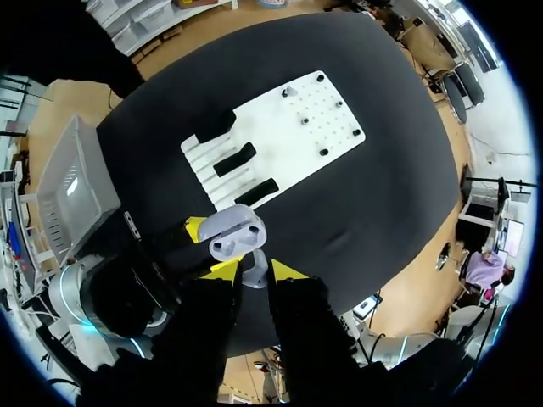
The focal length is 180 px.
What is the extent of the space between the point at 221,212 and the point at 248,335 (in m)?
0.359

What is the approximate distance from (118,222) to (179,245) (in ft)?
0.887

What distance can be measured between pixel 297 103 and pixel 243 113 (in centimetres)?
9.2

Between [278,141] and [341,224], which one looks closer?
[278,141]

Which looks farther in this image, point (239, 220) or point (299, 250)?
point (299, 250)

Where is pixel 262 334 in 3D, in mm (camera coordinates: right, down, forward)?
(3, 310, 320)

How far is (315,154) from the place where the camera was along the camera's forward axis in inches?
11.06

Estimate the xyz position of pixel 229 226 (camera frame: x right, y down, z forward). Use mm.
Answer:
(-23, 21, 126)

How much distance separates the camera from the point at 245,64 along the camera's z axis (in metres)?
0.268

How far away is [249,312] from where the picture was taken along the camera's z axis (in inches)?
12.29

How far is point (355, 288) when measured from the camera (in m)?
0.319

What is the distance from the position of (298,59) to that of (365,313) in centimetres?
117.4

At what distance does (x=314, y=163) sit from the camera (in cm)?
28.2

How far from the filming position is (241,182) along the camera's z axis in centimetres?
28.1

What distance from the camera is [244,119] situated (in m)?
0.272

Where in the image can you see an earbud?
(257,278)

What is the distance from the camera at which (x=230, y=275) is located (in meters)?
0.088

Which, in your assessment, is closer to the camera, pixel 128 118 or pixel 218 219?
pixel 218 219
